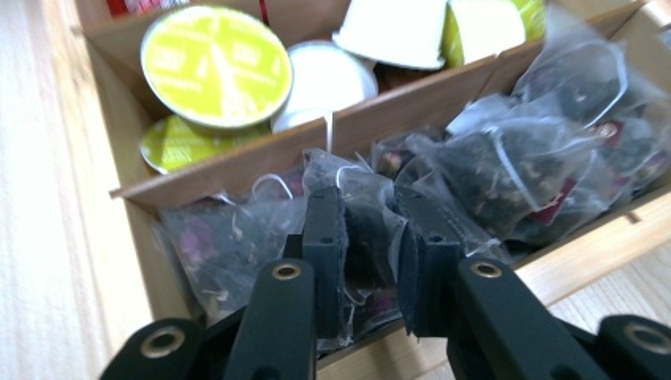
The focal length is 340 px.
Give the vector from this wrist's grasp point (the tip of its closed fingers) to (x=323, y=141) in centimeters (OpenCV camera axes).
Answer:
(-1.3, -2.5, 0.8)

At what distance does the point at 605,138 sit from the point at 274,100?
0.129 metres

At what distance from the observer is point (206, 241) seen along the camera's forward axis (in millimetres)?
111

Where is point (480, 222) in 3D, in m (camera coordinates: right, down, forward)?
(0.051, 0.011, 0.119)

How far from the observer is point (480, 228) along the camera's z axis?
0.119 m

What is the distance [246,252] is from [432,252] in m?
0.066

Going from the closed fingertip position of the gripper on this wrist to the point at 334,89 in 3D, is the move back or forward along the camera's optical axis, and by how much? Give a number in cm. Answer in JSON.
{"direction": "forward", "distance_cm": 2.4}

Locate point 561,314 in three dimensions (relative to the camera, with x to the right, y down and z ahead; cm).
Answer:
(10.9, 5.9, 16.4)

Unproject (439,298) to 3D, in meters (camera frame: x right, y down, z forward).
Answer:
(0.023, 0.023, 0.074)

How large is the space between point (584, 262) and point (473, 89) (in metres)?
0.072

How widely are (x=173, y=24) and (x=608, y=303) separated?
0.751 feet

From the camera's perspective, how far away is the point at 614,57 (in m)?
0.128

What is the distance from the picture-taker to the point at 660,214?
104 millimetres

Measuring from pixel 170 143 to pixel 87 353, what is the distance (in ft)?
0.335

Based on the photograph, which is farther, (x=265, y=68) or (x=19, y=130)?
(x=19, y=130)

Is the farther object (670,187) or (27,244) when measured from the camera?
(27,244)

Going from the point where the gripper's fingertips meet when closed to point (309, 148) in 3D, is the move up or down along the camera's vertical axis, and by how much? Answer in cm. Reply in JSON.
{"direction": "up", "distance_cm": 2.3}

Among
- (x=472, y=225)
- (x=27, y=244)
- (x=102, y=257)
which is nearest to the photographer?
(x=102, y=257)

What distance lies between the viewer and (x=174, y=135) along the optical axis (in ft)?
0.465

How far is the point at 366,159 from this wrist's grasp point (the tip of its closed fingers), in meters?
0.033

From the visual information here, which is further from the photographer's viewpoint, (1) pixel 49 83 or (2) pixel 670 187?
(1) pixel 49 83

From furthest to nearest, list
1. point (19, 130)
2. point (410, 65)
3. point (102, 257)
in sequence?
point (19, 130) > point (410, 65) > point (102, 257)

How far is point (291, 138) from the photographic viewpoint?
0.113 meters

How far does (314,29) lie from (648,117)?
0.150 metres

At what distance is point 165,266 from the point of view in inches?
4.20

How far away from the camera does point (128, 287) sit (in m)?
0.091

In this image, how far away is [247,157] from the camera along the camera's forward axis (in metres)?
0.111
